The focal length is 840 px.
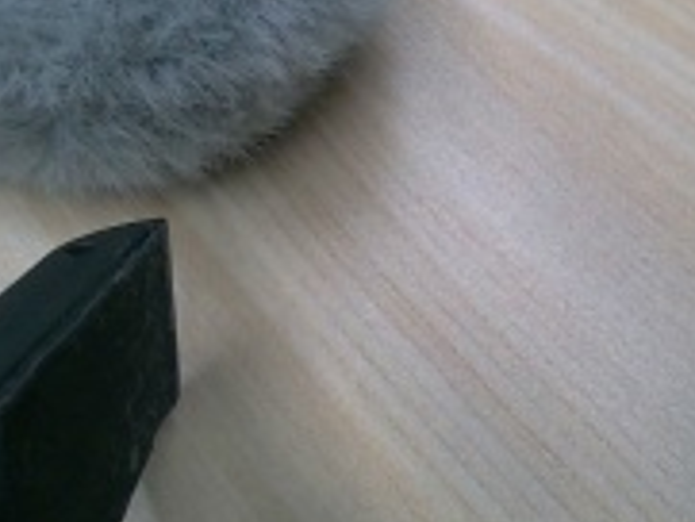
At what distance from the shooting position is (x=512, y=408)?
0.104 m

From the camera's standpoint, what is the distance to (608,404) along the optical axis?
0.103 metres

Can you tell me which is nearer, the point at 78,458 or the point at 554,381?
the point at 78,458

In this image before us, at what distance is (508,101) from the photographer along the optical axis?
0.121 meters

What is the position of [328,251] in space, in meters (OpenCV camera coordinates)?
(-0.002, -0.001, 0.114)

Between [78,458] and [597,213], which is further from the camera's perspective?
[597,213]

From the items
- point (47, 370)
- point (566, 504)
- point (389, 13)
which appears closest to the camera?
point (47, 370)

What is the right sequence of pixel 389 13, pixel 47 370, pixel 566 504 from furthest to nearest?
1. pixel 389 13
2. pixel 566 504
3. pixel 47 370

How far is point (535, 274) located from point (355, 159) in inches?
1.20

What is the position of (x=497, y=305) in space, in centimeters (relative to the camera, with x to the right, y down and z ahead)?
(2.0, 0.6, 10.9)

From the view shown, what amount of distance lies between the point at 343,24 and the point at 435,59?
1.9cm

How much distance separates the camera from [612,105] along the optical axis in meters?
0.120

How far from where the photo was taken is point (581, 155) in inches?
4.61

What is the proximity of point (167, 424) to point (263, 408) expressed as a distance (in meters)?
0.012

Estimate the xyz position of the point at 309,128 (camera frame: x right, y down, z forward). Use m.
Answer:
(-0.005, -0.020, 0.123)

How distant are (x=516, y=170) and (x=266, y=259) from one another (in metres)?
0.037

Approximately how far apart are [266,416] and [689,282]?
58mm

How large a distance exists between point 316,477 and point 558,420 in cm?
3.0

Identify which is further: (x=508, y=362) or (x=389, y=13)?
(x=389, y=13)

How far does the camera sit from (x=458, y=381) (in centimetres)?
10.6

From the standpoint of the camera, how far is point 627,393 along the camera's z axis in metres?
0.103

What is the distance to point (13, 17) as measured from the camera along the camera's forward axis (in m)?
0.099

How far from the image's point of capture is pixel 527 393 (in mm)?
105
